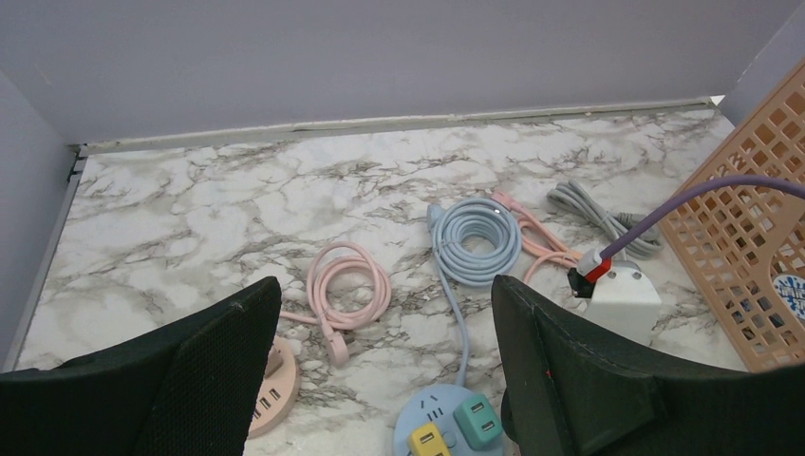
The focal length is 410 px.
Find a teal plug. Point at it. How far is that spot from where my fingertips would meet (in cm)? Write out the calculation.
Where the fingertips would meet: at (386, 284), depth ≈ 14.9 cm
Teal plug: at (477, 418), depth ≈ 37.4 cm
Forward = object depth - fingertip depth = 37.4 - 14.9 = 22.5 cm
Right of the fingertips ≈ 7.2 cm
Down from the fingertips ≈ 15.1 cm
Distance = sqrt(forward^2 + right^2 + down^2) = sqrt(22.5^2 + 7.2^2 + 15.1^2) = 28.0 cm
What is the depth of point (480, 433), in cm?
36.7
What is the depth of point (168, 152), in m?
0.629
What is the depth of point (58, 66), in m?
0.544
